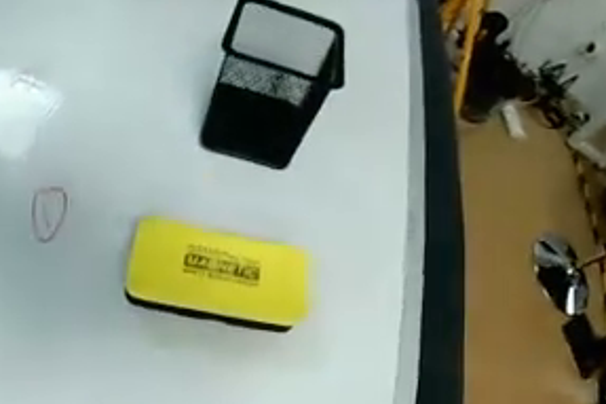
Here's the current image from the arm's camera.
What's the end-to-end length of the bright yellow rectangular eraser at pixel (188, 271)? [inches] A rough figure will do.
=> I'd put the bright yellow rectangular eraser at pixel (188, 271) at 4 inches.
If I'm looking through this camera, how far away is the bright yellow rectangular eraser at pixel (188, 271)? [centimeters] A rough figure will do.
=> Approximately 25 centimeters.
